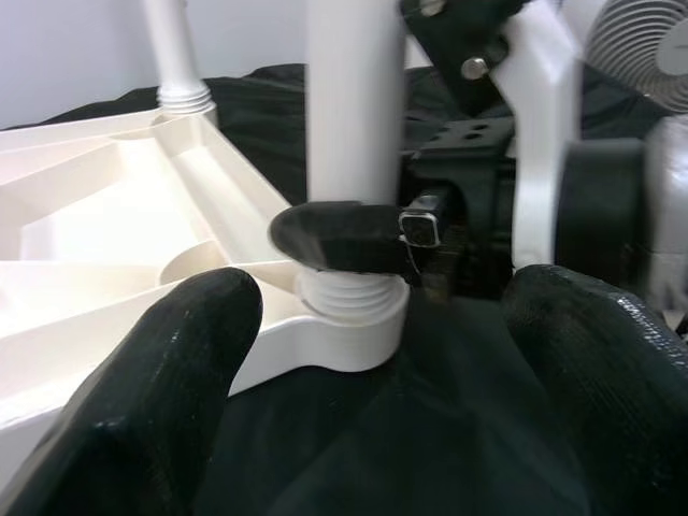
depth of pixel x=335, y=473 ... 6.7 inches.
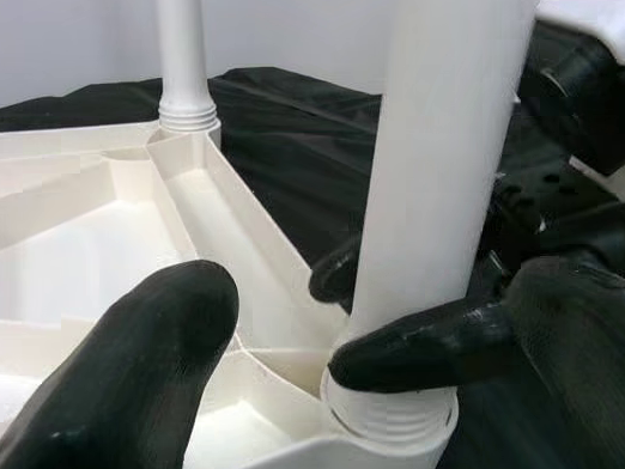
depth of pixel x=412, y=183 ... 5.2 inches.
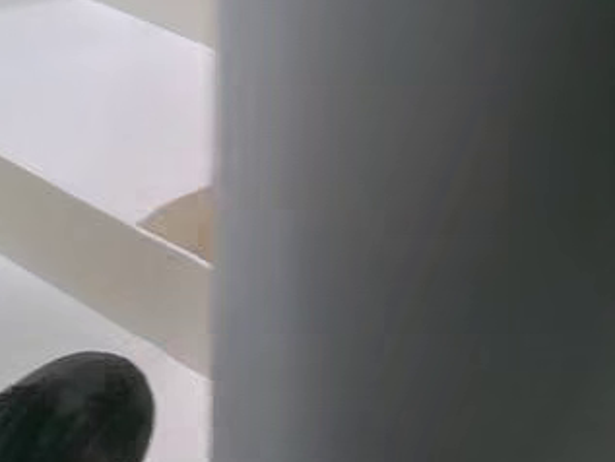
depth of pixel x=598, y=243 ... 1.8 inches.
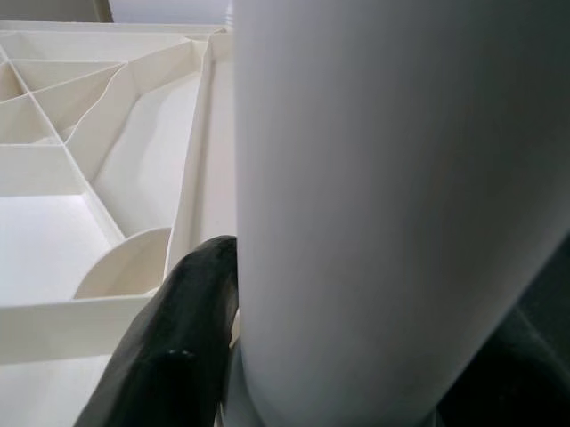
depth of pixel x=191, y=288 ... 2.5 inches.
